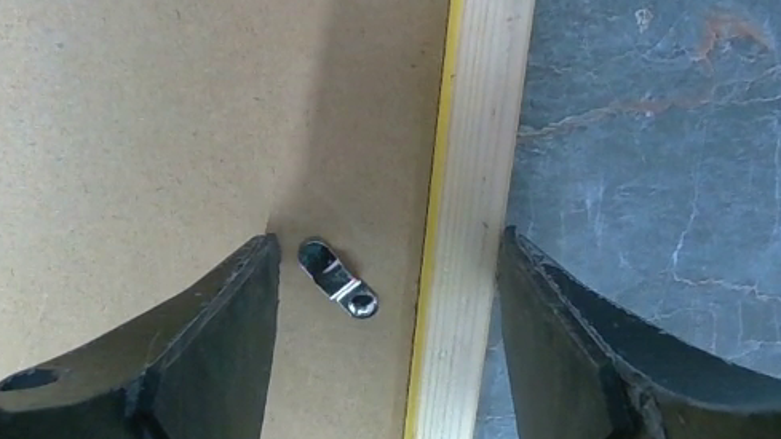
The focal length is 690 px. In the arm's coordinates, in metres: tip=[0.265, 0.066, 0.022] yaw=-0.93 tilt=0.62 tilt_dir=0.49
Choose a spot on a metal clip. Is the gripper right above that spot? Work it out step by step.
Metal clip: pixel (345, 288)
Where the gripper would land: (382, 224)
Gap right in the image ≈ -0.009 m
Gap up in the image ≈ -0.016 m
Image right, in the arm's axes = (cos(yaw), sin(yaw)) = (cos(-0.93), sin(-0.93)) = (0.598, -0.802)
Image up, in the arm's axes = (-sin(yaw), cos(yaw)) = (0.802, 0.598)
Move = gap right × image right + gap up × image up = -0.009 × (0.598, -0.802) + (-0.016) × (0.802, 0.598) = (-0.018, -0.002) m
Goal = tip + move = (0.265, 0.066) + (-0.018, -0.002) = (0.247, 0.064) m
Distance to move = √((-0.018)² + (-0.002)²) = 0.018 m
Lined up (within 0.02 m)? 0.018 < 0.02, so yes
